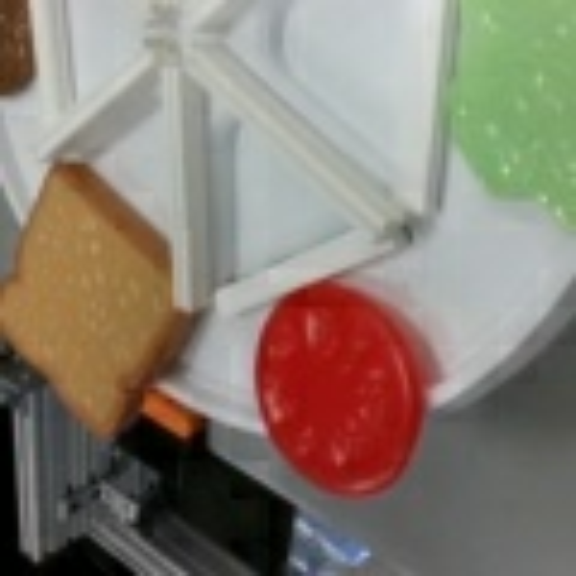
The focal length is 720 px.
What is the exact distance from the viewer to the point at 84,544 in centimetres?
89.5

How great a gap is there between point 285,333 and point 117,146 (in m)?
0.10

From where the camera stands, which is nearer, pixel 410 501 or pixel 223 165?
pixel 223 165

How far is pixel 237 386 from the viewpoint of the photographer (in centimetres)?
27.0

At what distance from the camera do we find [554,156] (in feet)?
0.55

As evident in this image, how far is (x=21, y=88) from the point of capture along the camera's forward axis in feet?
0.96

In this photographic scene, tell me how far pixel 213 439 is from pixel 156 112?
0.23 m

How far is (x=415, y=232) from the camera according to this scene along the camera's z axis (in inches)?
8.13

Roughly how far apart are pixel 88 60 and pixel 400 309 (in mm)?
150

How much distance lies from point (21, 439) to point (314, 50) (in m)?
0.52

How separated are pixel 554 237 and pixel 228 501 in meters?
0.95

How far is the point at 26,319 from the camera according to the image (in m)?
0.30

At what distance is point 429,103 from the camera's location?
0.18 meters

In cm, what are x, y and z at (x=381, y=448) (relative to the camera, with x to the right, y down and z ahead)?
(2.1, 4.1, 21.4)

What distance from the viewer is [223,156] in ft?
0.78

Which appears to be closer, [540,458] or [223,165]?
[223,165]

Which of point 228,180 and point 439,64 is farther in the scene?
point 228,180

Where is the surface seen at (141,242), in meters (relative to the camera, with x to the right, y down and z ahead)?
(-0.062, -0.025, 0.265)

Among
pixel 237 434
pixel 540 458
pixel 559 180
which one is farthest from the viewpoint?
pixel 237 434

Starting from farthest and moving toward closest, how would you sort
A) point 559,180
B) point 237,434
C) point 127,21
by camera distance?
1. point 237,434
2. point 127,21
3. point 559,180

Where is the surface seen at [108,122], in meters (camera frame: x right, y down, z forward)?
(-0.072, -0.067, 0.259)

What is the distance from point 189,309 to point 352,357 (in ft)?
0.20

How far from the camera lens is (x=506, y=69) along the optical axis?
0.17 m
